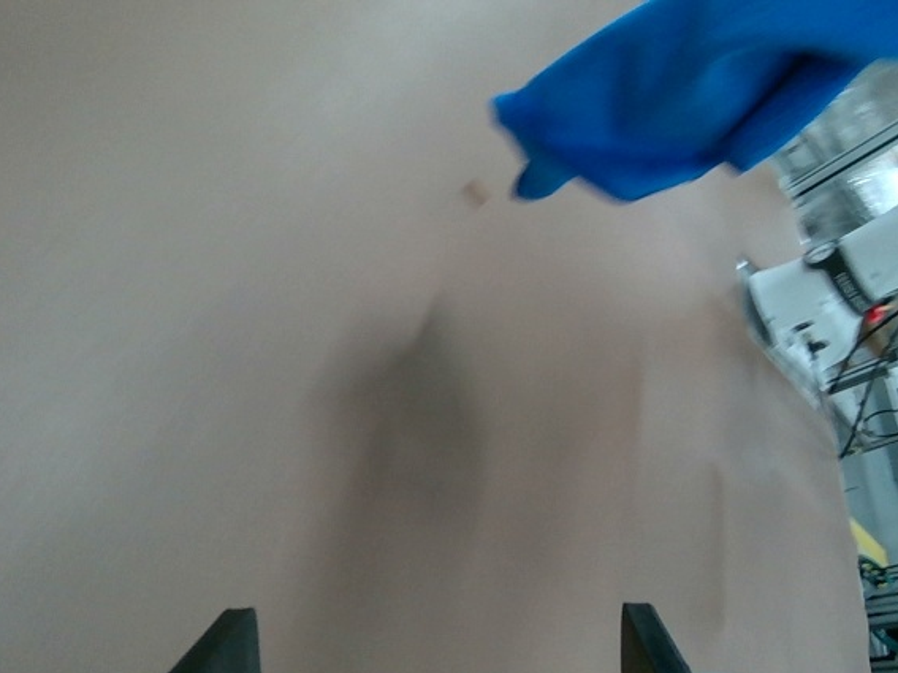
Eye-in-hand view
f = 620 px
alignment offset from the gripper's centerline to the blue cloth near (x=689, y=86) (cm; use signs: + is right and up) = 10.9, 19.4
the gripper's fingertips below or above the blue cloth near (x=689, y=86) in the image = below
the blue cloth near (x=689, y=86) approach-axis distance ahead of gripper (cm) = 14.4
